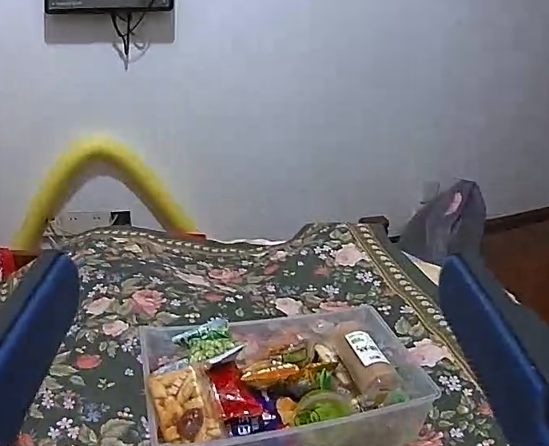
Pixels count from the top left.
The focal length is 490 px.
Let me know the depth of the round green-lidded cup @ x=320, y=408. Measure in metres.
0.41 m
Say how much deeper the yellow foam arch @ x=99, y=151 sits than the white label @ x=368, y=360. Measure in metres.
1.04 m
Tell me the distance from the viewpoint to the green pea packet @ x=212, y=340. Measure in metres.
0.46 m
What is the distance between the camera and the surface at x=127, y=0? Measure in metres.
1.27 m
